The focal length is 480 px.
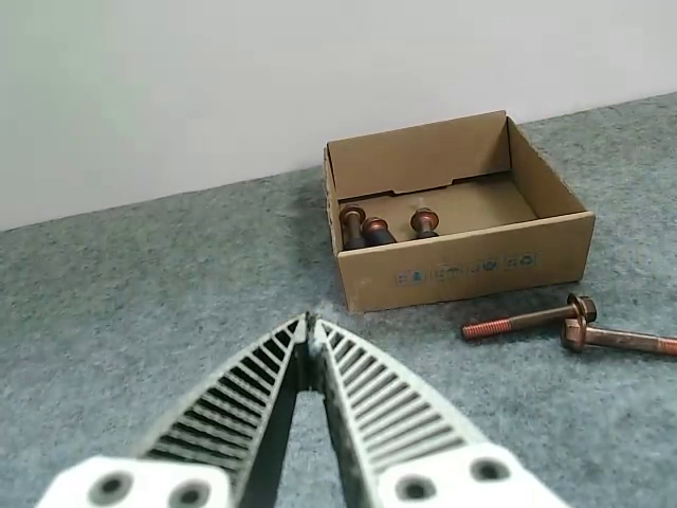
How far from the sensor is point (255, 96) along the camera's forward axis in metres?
0.436

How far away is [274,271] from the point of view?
36.0 cm

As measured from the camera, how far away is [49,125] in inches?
16.71

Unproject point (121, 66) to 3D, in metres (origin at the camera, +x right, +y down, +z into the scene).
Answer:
(-0.183, -0.158, 0.405)

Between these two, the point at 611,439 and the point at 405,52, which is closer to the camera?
the point at 611,439

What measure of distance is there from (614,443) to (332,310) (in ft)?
0.559

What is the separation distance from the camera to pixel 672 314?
0.902 ft

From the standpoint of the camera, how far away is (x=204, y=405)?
0.094 meters

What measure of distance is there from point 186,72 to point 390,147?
0.621ft

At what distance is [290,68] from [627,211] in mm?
298

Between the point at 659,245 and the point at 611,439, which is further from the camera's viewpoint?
the point at 659,245

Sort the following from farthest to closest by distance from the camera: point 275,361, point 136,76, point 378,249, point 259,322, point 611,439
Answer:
point 136,76, point 259,322, point 378,249, point 611,439, point 275,361

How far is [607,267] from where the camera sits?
0.313m

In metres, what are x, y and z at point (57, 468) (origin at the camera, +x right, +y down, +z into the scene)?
(-0.150, 0.115, 0.256)

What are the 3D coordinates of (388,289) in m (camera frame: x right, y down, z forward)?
(0.032, 0.023, 0.300)

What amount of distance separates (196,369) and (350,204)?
0.173 meters

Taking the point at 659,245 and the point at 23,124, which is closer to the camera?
the point at 659,245

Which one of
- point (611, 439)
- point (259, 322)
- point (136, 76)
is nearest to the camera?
point (611, 439)

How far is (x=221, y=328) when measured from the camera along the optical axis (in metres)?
0.321

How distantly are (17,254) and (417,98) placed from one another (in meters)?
0.395

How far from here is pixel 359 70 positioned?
0.435 m

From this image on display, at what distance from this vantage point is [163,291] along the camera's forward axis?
0.360 m

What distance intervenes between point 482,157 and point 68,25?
35.2 cm
